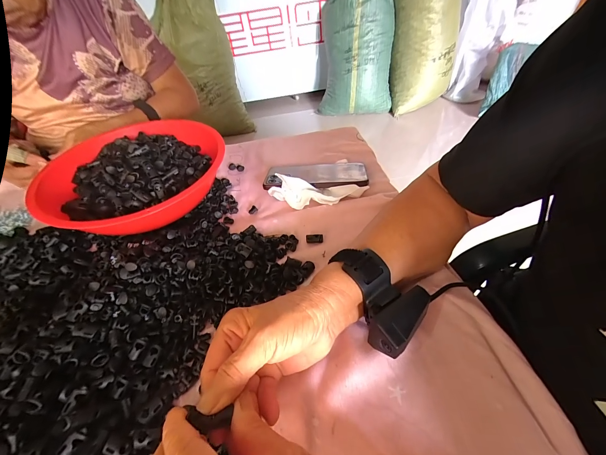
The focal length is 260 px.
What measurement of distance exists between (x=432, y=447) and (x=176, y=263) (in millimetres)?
292

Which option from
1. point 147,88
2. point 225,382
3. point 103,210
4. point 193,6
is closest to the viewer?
point 225,382

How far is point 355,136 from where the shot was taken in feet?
1.691

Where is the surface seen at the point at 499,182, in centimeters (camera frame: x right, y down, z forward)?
(20.7, -4.7, 27.5)

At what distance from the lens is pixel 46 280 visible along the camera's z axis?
0.325m

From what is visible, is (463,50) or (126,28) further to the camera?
(463,50)

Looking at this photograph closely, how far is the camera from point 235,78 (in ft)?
4.986

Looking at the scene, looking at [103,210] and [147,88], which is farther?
[147,88]

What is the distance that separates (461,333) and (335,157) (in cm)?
33.4

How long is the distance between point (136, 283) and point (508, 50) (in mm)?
1864

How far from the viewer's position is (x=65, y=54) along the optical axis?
51.9cm

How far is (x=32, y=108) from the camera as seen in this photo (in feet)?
1.787

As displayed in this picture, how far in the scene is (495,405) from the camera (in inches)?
8.59

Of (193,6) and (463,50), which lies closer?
(193,6)

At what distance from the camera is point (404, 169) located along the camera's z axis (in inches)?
67.70

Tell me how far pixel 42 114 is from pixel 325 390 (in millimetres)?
758

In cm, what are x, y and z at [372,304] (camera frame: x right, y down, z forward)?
(6.4, 7.1, 24.1)

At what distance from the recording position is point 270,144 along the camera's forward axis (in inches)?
21.02

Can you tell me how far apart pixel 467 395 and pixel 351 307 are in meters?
0.121

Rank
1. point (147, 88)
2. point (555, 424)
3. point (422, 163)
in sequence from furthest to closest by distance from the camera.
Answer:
point (422, 163) → point (147, 88) → point (555, 424)

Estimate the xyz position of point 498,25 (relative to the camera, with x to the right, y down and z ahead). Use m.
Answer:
(1.048, -1.081, 1.399)

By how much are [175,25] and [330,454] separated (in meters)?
1.606

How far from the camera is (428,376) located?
0.236 meters
